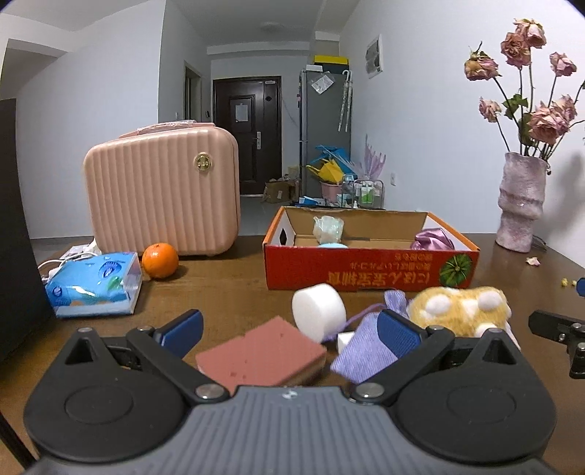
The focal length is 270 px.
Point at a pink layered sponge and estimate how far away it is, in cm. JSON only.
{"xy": [273, 355], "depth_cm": 22.6}
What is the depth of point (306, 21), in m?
2.780
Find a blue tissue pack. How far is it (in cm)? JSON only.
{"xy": [104, 284], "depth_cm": 29.6}
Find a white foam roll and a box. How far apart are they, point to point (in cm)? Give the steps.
White foam roll: pixel (320, 315), depth ≈ 25.6 cm
Box: pixel (378, 259), depth ≈ 35.9 cm
Difference in the image plane ≈ 10.3 cm
Depth difference = 35.9 − 25.6 = 10.3 cm
Total distance = √(difference in the image plane² + depth difference²) = √(10.3² + 10.3²) = 14.6 cm
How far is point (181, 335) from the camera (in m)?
0.111
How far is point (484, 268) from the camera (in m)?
0.442
